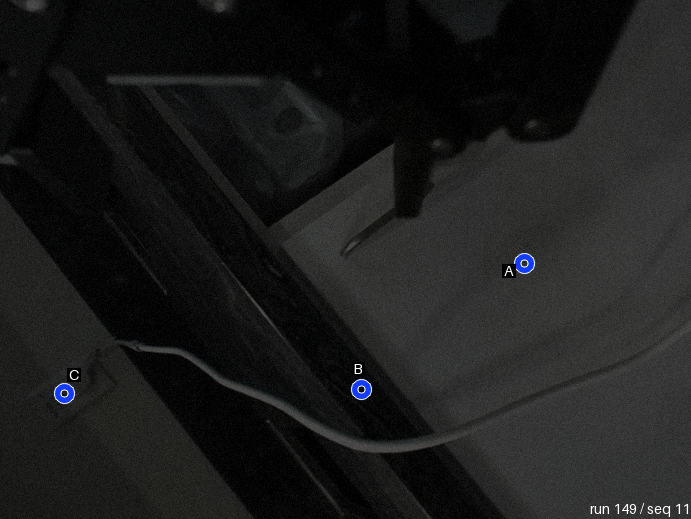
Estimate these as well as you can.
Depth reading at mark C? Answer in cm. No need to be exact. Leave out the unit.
92
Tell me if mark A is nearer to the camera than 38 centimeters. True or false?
False
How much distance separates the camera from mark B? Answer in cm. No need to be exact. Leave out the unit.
43
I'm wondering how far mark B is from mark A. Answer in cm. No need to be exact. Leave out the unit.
20
